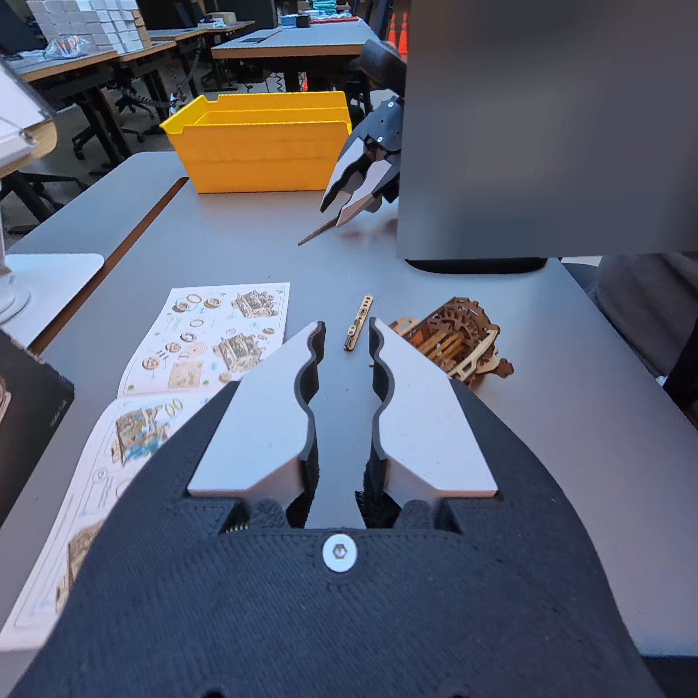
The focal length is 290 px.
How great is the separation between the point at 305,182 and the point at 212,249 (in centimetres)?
21.6

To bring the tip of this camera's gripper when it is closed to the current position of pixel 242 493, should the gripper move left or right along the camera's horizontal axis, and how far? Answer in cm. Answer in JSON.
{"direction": "left", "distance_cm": 2.2}

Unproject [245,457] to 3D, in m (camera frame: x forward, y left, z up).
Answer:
(0.071, 0.025, -0.026)

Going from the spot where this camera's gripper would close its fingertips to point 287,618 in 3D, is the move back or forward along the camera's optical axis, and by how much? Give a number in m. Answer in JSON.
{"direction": "back", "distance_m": 0.110}

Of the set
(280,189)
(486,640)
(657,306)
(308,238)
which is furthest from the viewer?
(280,189)

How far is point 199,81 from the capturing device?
480.4cm

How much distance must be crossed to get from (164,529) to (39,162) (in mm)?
4317

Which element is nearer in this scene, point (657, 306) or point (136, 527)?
point (136, 527)

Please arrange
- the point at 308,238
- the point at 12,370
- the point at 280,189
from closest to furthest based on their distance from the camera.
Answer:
the point at 12,370
the point at 308,238
the point at 280,189

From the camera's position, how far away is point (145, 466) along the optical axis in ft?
0.227

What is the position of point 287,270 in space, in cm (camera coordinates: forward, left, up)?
(37.4, 7.8, 10.0)

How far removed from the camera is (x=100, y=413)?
24.8 cm

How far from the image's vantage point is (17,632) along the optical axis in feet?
0.530

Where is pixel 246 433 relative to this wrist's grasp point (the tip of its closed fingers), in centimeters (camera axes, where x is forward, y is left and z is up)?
(-7.6, 2.6, -3.7)

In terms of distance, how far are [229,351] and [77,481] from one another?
141mm

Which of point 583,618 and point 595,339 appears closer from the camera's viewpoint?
point 583,618

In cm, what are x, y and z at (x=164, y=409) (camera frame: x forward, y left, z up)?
(24.3, 15.3, -5.0)

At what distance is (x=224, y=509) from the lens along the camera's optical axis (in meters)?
0.060

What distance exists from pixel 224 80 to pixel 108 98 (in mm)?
2667

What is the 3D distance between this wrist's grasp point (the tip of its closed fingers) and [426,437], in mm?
88

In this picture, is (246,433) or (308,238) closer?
(246,433)

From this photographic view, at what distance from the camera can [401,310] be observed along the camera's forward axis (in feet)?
1.059

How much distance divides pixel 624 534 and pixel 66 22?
3.685 m

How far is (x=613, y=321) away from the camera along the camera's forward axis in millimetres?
315

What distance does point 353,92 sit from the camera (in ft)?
6.807

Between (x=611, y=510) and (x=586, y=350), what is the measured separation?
146 mm

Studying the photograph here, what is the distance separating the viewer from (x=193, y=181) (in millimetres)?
503
